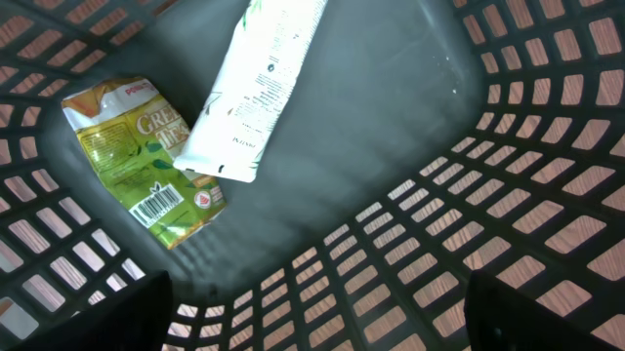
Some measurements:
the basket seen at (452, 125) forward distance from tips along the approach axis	8.8 inches
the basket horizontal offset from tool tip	right: 5.3 inches
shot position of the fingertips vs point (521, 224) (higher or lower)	lower
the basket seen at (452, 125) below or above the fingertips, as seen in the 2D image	above
